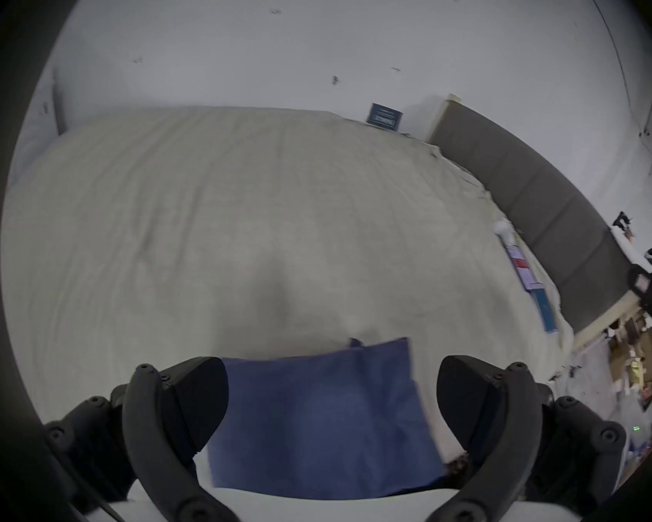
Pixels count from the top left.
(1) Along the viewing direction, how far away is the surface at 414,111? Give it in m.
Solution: Roughly 0.934 m
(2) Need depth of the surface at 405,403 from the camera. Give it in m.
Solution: Roughly 0.216 m
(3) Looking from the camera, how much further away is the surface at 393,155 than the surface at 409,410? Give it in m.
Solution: Roughly 0.461 m
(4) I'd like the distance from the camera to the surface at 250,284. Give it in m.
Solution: Roughly 0.273 m
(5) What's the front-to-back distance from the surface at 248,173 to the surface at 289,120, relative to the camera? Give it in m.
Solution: Roughly 0.283 m
